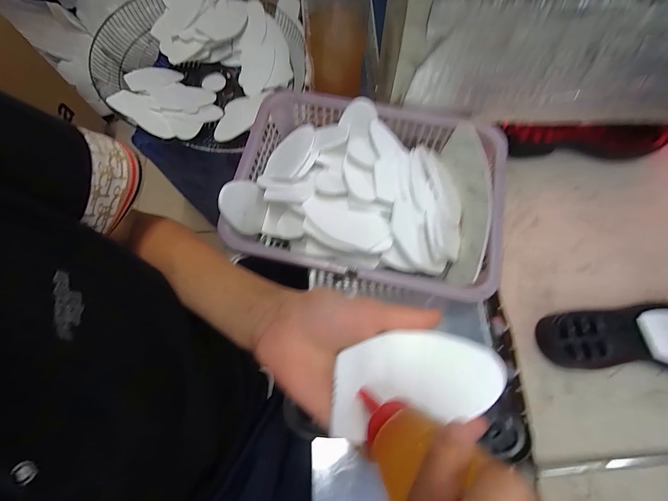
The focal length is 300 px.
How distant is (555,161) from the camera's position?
49.1cm

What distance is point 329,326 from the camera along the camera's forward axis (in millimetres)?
214

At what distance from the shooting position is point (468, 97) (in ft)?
1.261

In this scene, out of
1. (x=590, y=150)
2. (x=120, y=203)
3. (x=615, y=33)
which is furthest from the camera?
(x=590, y=150)

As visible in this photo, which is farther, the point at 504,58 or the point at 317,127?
the point at 317,127

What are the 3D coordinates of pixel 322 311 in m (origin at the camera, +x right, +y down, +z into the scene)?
(-0.008, 0.044, 0.216)

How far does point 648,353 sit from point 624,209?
22.5 centimetres

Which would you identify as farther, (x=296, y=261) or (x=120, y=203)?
(x=296, y=261)

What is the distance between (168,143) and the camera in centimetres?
71.6

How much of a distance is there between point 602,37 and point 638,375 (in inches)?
16.14

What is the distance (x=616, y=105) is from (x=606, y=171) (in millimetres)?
157

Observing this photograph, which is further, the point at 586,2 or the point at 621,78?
the point at 621,78

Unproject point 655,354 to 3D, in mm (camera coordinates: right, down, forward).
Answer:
(413, 134, 389)

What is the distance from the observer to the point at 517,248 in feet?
1.494

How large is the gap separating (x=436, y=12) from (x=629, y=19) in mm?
188

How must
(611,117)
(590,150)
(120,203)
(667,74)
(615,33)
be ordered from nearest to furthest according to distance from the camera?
(120,203)
(615,33)
(667,74)
(611,117)
(590,150)

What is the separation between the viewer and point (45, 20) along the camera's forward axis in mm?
1132

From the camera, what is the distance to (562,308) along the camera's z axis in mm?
421

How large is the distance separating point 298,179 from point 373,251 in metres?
0.139

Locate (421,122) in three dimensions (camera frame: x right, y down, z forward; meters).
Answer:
(0.117, -0.171, 0.405)

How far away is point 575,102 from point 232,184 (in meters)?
0.431

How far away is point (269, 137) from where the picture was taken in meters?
0.412

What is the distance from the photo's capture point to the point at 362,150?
39.2 centimetres
